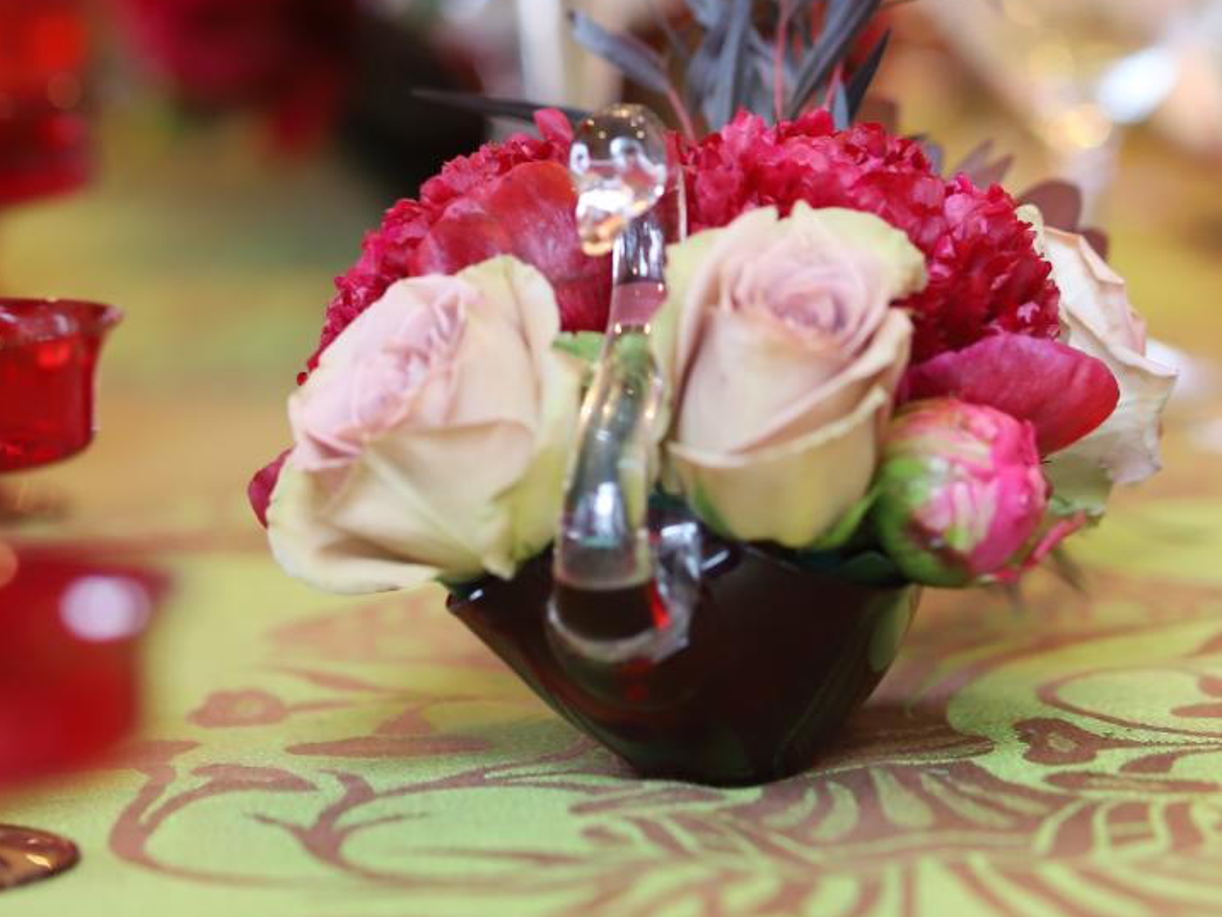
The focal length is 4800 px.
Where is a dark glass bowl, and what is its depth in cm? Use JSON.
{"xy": [724, 665], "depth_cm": 91.9}
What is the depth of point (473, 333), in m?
0.907
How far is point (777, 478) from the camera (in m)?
0.892
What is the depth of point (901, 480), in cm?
90.7
